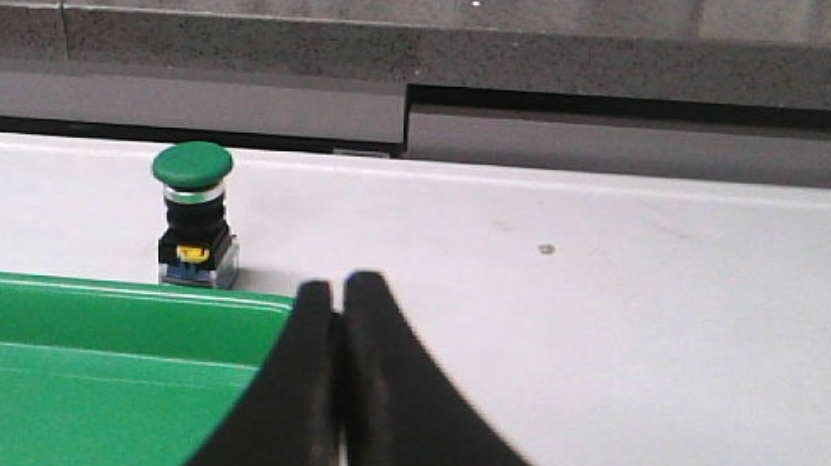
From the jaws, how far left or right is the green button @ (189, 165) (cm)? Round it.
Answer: 7 cm to the left
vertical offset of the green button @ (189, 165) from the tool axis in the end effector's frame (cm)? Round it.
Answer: 9 cm down
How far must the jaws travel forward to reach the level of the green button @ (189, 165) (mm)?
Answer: 260 mm
